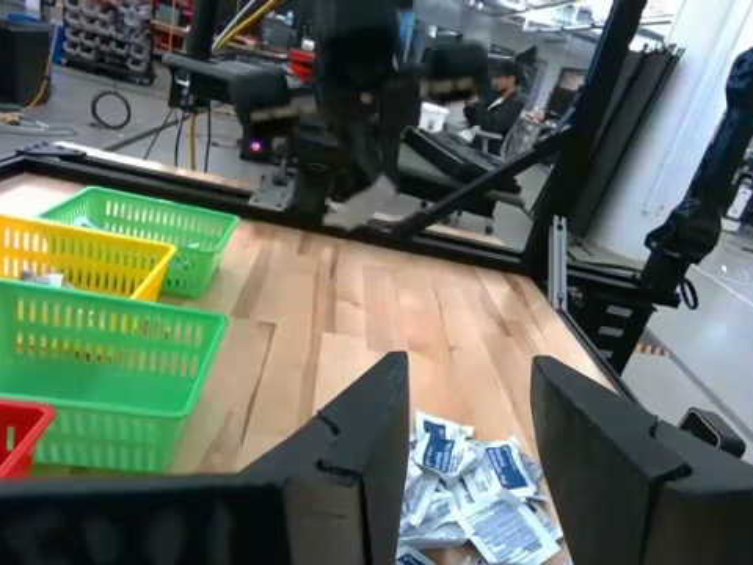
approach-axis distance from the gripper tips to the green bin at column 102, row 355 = 0.284 metres
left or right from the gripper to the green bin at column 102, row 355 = left
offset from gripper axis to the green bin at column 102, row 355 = left 0.288 metres / down 0.143 metres
